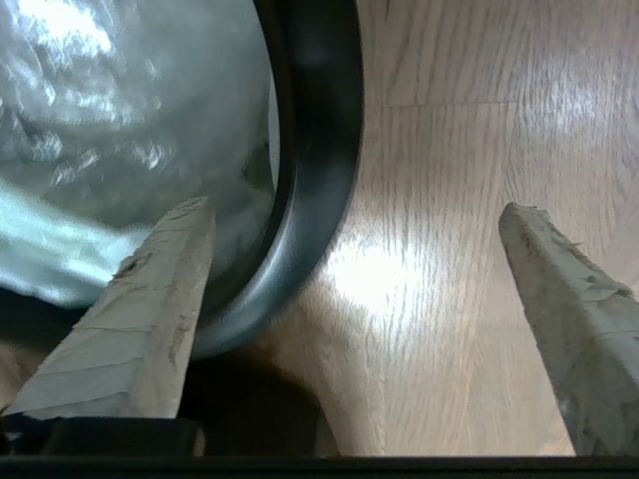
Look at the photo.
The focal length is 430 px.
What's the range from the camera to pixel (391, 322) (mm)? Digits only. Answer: 580
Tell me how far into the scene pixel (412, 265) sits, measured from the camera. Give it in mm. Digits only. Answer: 523
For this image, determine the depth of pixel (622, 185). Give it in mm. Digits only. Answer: 438
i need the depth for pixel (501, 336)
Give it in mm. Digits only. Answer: 570
